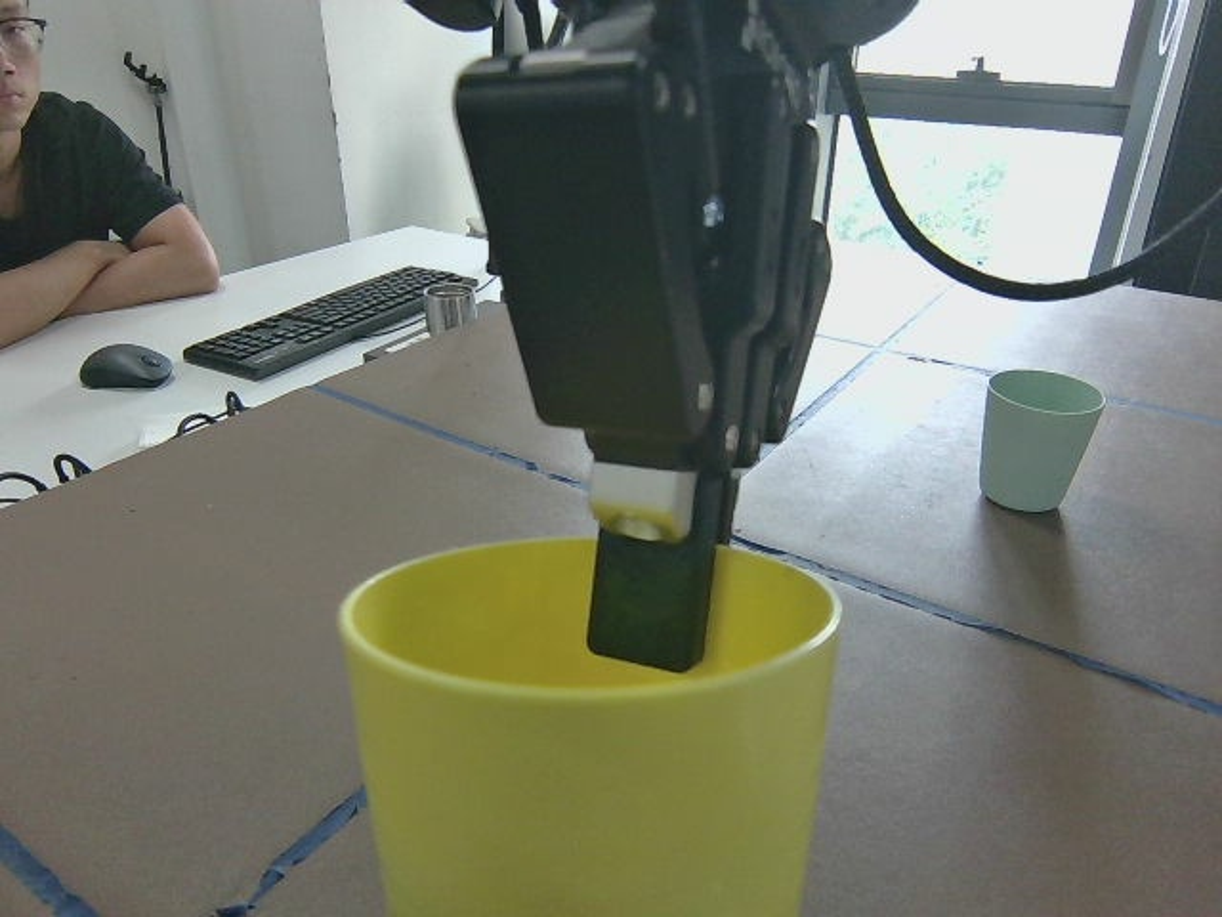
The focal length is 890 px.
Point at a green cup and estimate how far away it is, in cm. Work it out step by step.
Pixel: (1041, 415)
Opposite edges: (1027, 511), (1050, 374)
Size in pixels = sqrt((1050 - 1027)**2 + (511 - 374)**2) = 139 px
Real size ~ 10.0 cm
Distance from the camera = focal length * real size / size in pixels = 890 * 10.0 / 139 = 64.0 cm
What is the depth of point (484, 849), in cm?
16.1
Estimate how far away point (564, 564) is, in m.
0.228
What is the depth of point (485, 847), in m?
0.161
